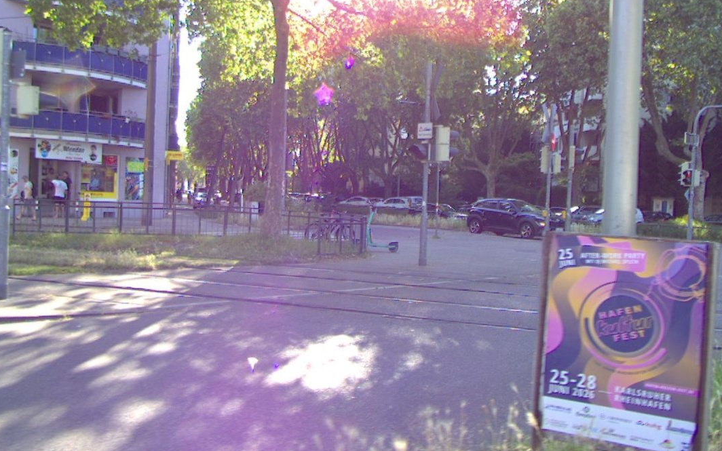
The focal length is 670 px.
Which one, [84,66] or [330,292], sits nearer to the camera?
[330,292]

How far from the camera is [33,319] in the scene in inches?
281

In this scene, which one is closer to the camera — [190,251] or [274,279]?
[274,279]

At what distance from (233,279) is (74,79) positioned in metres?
22.2

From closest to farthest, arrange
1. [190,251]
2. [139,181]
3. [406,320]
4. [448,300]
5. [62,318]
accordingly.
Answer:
[62,318], [406,320], [448,300], [190,251], [139,181]

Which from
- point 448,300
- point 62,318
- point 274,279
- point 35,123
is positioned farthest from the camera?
point 35,123

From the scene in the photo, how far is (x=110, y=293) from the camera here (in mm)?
8906

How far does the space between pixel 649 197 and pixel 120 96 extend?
40171mm

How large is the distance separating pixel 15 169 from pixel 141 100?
6.76 m

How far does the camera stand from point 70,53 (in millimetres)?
27651

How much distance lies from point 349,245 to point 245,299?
7.36 m

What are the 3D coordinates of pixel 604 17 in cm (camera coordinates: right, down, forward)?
(110, -91, 313)

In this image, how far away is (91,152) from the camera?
95.5 ft

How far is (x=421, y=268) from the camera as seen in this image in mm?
13796

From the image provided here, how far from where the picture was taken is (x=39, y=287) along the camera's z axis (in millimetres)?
9305

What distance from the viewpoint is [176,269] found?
11754mm

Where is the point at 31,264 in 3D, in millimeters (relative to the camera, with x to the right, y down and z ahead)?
(-5756, 664, 11234)

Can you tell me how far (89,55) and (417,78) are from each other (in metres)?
17.8

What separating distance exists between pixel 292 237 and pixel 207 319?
8.85 meters

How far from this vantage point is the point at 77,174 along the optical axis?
29323 mm

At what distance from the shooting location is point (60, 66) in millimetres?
27448

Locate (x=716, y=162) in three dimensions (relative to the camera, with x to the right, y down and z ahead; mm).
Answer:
(26025, -4526, 51630)

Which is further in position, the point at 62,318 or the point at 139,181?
the point at 139,181
